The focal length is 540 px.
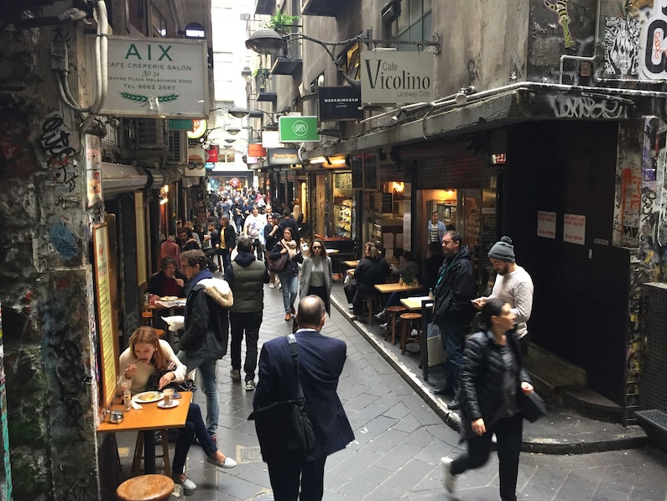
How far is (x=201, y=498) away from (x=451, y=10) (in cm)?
696

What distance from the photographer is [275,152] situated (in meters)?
20.5

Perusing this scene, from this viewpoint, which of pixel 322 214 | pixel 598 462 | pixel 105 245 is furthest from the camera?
pixel 322 214

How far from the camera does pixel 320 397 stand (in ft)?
11.8

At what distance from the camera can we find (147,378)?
16.2 feet

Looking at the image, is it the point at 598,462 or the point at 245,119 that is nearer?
the point at 598,462

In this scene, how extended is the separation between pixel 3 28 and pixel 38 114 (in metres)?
0.57

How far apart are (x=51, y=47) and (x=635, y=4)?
5.64m

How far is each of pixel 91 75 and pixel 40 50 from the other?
341 mm

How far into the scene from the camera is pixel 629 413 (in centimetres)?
578

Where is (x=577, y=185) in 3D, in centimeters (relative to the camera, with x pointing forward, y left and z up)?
(641, -293, 77)

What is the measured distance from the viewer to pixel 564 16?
566cm

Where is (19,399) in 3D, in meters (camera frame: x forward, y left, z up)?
(3.97, 2.27, -1.07)

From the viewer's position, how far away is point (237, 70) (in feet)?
166

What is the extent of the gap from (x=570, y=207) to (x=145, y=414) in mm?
5250

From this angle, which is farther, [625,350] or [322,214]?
[322,214]

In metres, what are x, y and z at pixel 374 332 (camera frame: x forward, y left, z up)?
(9.75, -0.74, -1.48)

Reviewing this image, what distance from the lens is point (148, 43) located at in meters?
4.12

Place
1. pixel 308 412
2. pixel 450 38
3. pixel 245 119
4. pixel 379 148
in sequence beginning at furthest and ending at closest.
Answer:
pixel 245 119
pixel 379 148
pixel 450 38
pixel 308 412

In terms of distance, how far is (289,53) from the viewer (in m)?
22.2

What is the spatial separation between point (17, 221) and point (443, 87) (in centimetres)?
623

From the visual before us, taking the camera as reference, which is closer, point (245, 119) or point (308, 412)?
point (308, 412)

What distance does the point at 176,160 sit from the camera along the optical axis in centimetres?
1222
